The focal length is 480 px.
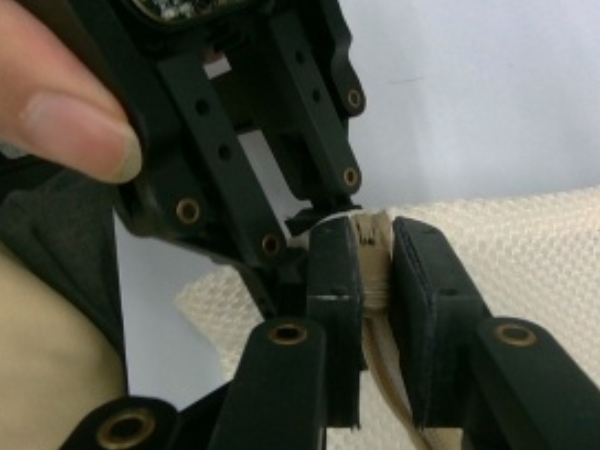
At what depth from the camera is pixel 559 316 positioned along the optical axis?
0.500 feet

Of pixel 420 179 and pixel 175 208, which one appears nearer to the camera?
pixel 175 208

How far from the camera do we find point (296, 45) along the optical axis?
5.08 inches

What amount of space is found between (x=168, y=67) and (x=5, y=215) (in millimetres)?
233

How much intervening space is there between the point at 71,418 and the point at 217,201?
0.162 meters

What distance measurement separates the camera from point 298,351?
66 millimetres

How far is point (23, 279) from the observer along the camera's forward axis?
0.237 m

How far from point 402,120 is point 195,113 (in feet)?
0.325

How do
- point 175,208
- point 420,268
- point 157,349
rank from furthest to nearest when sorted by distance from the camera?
point 157,349 → point 175,208 → point 420,268

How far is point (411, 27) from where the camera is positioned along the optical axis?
0.622ft

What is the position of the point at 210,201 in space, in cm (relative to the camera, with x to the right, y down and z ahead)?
(-2.0, -0.5, 11.2)

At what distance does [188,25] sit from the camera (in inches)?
4.08

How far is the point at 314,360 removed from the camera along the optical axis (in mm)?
64

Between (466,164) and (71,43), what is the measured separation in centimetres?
13.2

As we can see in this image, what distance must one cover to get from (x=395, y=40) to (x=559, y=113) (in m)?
0.069

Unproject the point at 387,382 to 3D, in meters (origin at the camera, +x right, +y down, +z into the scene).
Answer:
(0.017, 0.031, 0.094)

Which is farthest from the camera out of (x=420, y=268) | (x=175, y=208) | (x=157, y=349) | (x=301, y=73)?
(x=157, y=349)

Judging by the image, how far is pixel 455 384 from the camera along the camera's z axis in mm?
73

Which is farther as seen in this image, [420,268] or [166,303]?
[166,303]

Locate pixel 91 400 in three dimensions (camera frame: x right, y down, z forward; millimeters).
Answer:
(-95, 81, 226)

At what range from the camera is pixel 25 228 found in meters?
0.274

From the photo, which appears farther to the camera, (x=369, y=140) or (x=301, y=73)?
(x=369, y=140)
